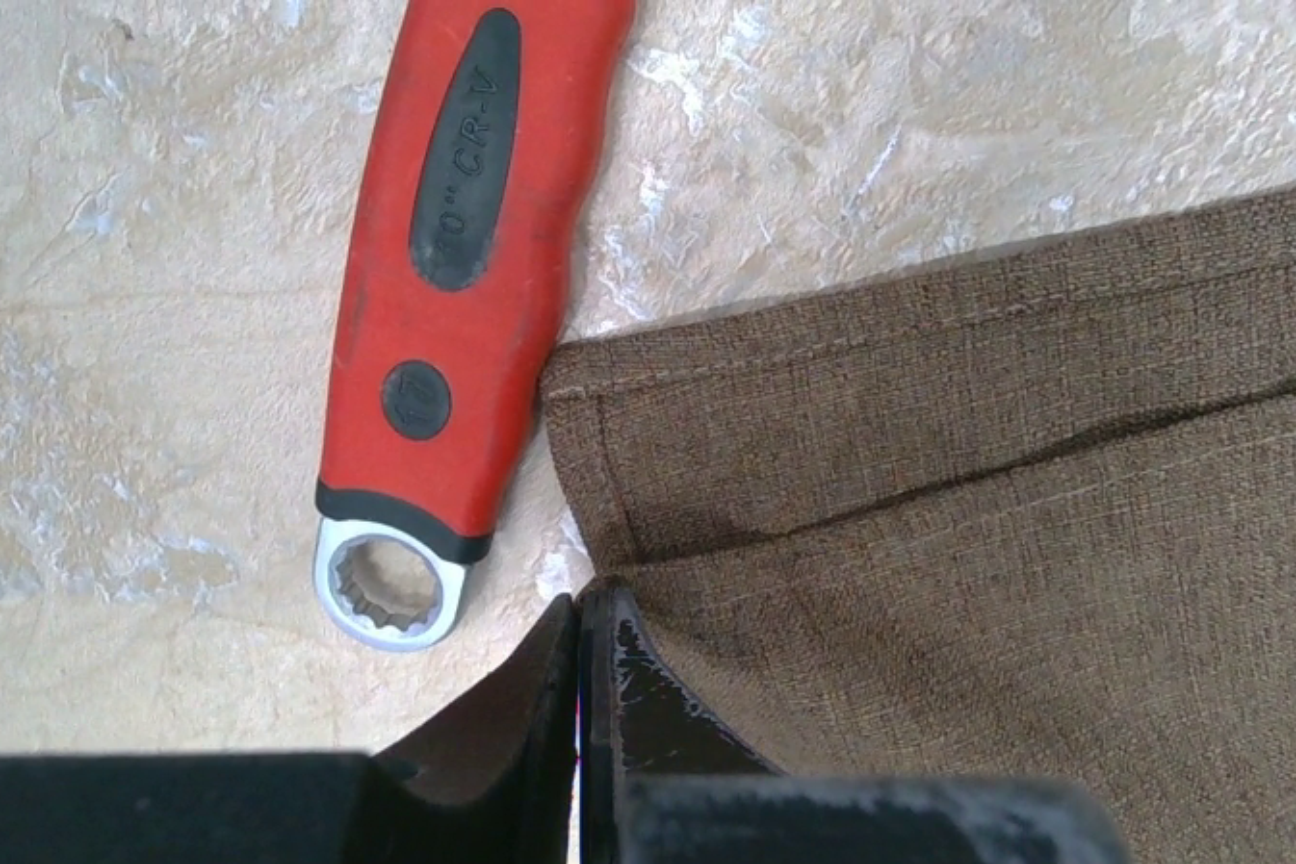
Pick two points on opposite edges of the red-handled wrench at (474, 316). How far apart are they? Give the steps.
Real size ~ 3.5 cm
Edges: (345, 286), (555, 335)
Size in the image = sqrt((555 - 345)**2 + (335 - 286)**2) = 216 px
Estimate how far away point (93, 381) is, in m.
0.162
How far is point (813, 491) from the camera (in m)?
0.152
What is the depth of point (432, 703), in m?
0.183
